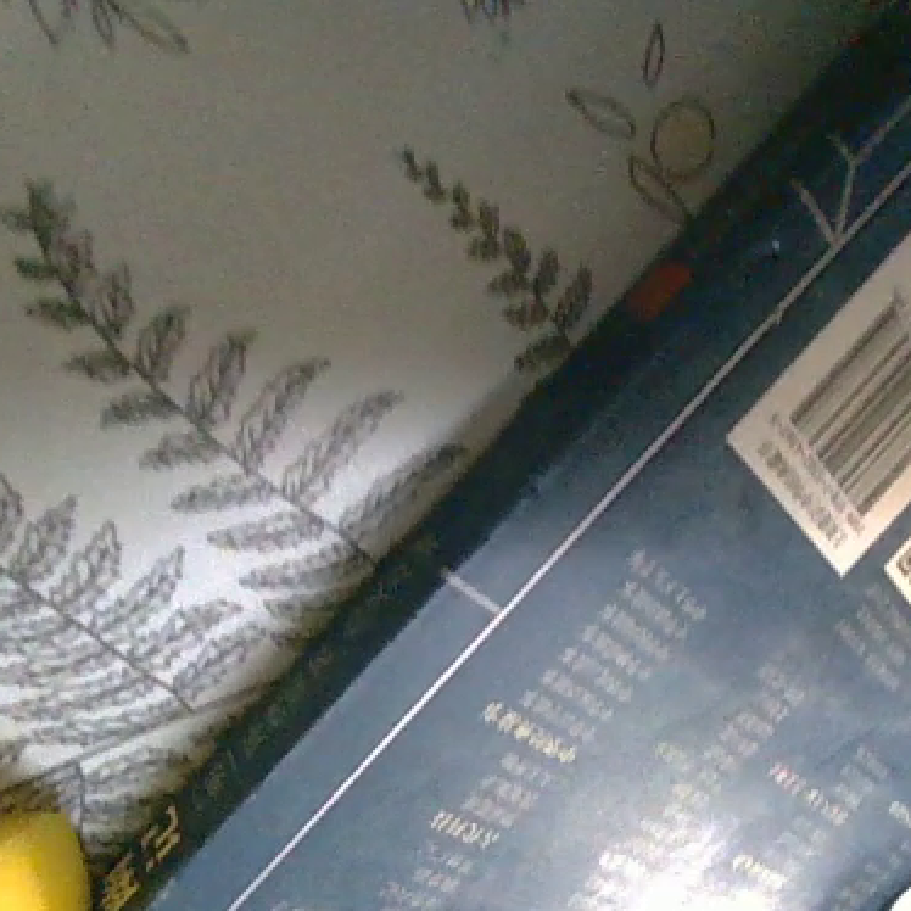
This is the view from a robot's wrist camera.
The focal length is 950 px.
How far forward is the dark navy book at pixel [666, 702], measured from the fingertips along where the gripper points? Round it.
2 cm forward.
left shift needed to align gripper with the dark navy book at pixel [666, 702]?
No
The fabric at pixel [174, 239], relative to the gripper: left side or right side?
Pretty sure it's left.
